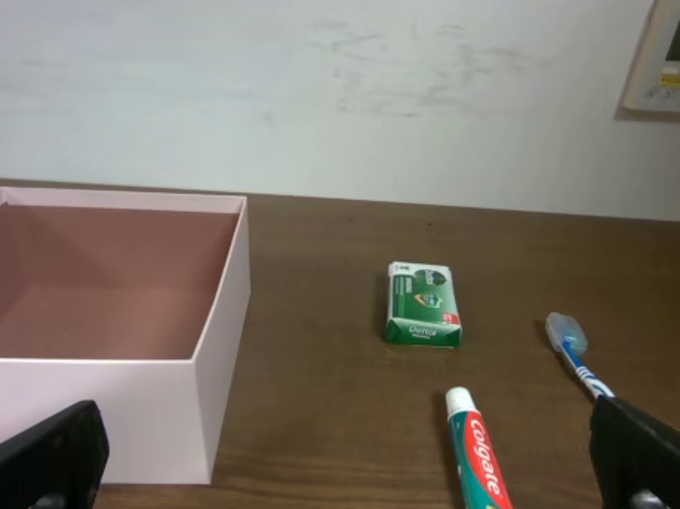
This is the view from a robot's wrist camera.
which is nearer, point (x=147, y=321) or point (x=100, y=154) point (x=147, y=321)
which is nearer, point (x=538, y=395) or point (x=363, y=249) point (x=538, y=395)
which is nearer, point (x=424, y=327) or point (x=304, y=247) point (x=424, y=327)
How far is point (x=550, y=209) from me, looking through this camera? 63.7 centimetres
